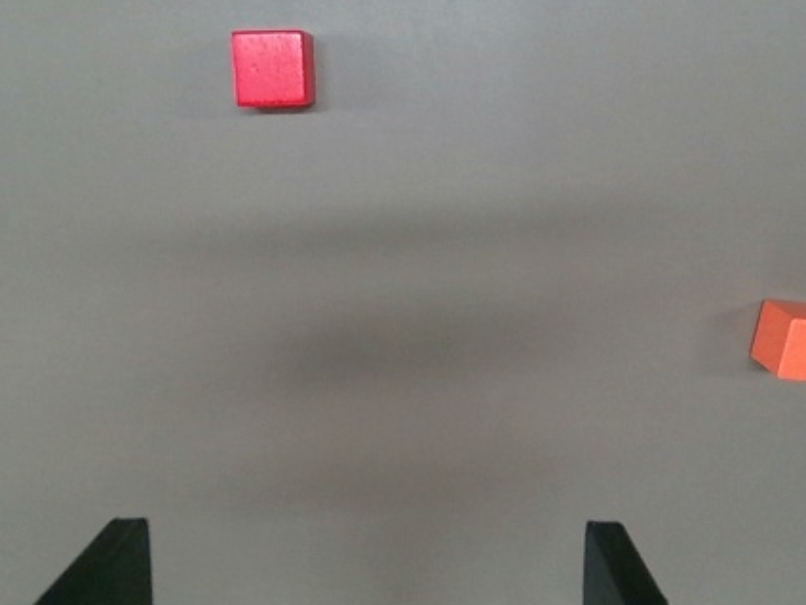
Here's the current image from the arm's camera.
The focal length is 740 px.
<question>Measured from the orange cube at (803, 343), is the red block at (274, 69) up or down in the camera frame?</question>
<answer>up</answer>
<question>which direction does the orange cube at (803, 343) need to be dragged to reach the red block at (274, 69), right or left?</question>
<answer>left</answer>
<question>width of the red block at (274, 69) less than 0.02 metres? Answer yes or no.</question>
<answer>No.</answer>
